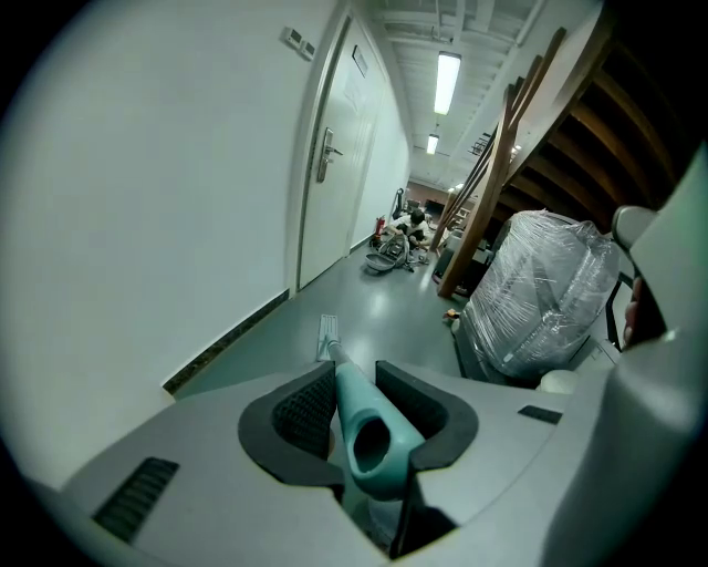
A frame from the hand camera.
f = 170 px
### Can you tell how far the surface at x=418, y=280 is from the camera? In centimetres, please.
It's roughly 213.4 centimeters from the lens.

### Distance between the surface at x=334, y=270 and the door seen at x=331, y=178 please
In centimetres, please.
97.0 centimeters or so.

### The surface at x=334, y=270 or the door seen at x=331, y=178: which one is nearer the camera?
The door seen at x=331, y=178 is the nearer one.

